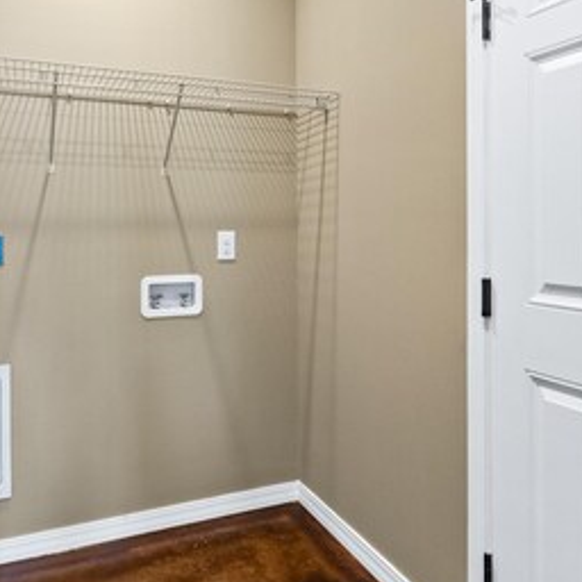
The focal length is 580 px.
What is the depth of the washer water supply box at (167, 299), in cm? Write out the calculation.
Edges: (139, 296), (203, 296)
Real span ≈ 26.0 cm
Apparent span = 203 - 139 = 64 px
Distance = focal length * real span / apparent span = 580 * 26.0 / 64 = 235.6 cm
